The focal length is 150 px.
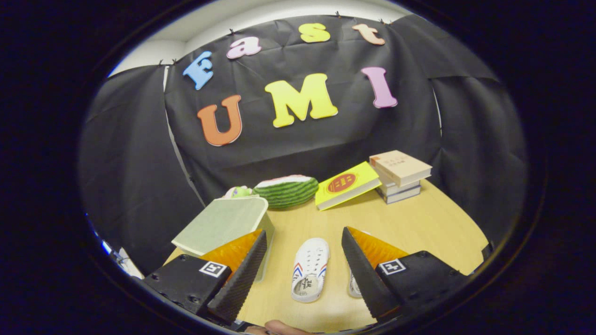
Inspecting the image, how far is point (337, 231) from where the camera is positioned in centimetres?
44.8

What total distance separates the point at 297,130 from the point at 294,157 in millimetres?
170

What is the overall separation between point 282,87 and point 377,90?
521 mm

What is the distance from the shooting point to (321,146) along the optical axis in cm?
78.9

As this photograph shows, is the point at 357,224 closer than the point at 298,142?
Yes

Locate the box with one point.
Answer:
(222,225)

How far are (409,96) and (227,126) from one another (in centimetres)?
110.7

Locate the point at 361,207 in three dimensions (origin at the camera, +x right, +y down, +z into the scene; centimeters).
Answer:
(25.0, 18.2, 54.2)

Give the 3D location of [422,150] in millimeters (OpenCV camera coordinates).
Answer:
(763, -124, 686)

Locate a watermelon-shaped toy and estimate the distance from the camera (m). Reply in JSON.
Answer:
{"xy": [287, 190], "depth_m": 0.597}

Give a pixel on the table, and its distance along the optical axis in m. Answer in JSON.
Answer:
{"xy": [419, 223], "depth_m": 0.342}

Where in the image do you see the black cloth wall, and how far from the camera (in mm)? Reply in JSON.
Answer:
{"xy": [325, 143], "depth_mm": 782}

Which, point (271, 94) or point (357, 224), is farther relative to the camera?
point (271, 94)

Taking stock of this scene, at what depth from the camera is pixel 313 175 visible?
2.786 ft

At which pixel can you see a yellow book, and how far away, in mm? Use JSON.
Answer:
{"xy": [346, 185], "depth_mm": 551}

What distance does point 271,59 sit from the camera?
0.64m

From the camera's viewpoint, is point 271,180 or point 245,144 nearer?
point 271,180

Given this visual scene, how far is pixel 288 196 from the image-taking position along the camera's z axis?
597 millimetres

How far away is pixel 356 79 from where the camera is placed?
2.065 ft

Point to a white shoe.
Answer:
[310,269]

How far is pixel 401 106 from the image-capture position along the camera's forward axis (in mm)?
628

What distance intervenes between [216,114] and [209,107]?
0.288 ft

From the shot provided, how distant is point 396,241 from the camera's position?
321 millimetres
